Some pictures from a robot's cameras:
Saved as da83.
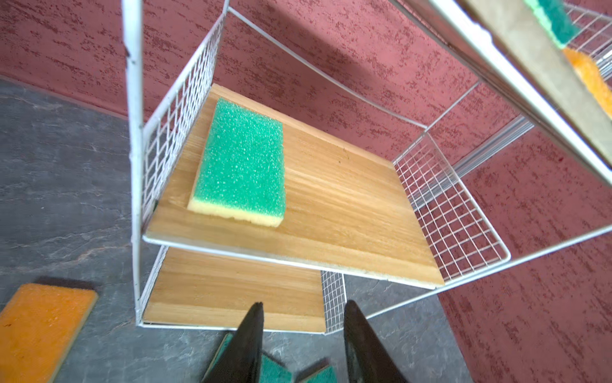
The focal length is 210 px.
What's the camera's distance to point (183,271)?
33.7cm

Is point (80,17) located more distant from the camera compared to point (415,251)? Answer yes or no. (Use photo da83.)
yes

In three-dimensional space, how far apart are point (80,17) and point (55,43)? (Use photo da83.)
7.5cm

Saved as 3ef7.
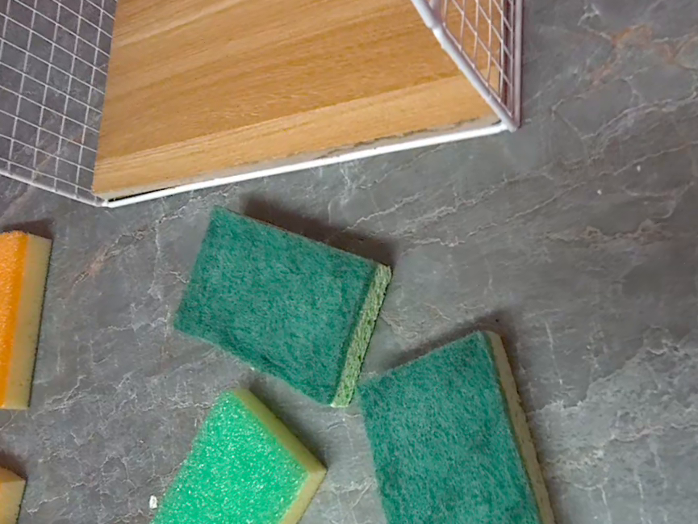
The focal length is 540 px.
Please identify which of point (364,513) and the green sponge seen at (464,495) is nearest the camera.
the green sponge seen at (464,495)

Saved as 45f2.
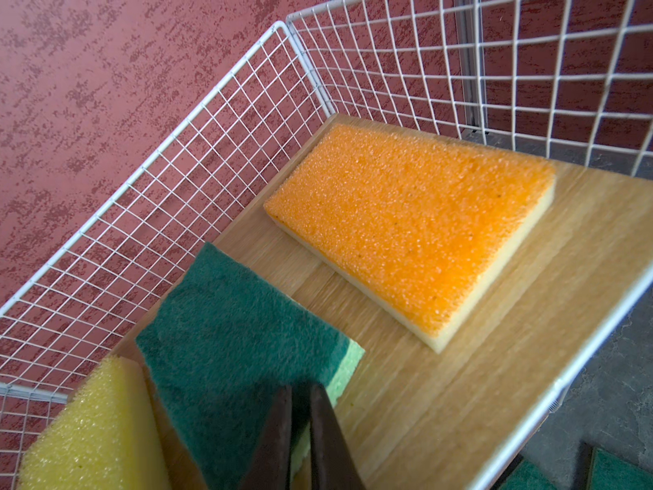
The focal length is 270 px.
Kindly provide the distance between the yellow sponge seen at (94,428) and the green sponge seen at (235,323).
9.0cm

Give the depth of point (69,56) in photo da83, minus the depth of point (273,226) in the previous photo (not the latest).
5.3cm

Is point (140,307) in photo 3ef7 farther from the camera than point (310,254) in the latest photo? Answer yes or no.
yes

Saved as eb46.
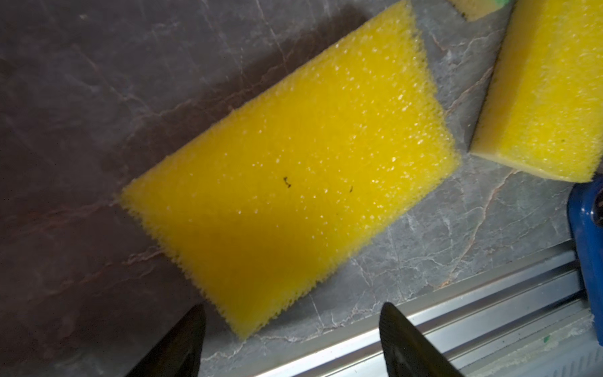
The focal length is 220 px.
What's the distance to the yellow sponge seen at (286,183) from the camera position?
8.0cm

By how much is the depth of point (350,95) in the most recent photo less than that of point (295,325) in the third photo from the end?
20.2cm

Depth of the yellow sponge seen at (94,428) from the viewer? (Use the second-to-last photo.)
12.7cm

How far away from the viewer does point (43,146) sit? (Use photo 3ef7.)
50.0cm

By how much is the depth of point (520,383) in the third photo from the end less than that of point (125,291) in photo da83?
7.6cm

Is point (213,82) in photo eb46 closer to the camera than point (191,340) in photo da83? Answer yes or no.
yes

